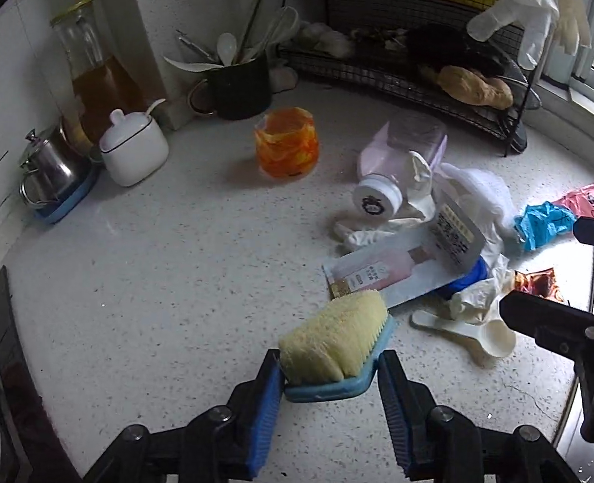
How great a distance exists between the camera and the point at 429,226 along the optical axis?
0.208 metres

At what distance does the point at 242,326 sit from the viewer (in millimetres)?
203

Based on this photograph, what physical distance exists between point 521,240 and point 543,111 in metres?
0.299

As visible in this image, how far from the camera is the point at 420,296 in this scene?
0.198 m

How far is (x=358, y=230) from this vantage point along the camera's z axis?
229mm

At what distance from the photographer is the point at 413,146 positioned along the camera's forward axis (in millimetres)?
236

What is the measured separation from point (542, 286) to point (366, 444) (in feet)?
0.615

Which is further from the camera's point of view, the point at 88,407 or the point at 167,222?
the point at 167,222

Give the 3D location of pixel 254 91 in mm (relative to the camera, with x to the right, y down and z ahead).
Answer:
(-59, -196, 353)

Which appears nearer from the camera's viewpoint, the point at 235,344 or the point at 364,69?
the point at 235,344

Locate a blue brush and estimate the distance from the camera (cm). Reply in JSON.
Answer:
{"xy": [332, 342], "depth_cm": 10.3}

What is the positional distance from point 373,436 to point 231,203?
22.9cm

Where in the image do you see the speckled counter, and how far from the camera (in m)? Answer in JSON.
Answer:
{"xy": [168, 283], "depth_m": 0.234}

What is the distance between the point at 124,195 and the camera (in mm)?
319

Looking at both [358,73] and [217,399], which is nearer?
[217,399]

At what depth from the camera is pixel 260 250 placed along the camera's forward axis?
24.1cm

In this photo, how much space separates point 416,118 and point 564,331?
0.249 meters

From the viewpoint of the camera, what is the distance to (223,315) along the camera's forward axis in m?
0.211

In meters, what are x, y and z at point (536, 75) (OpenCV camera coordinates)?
(0.327, -0.258, 0.272)
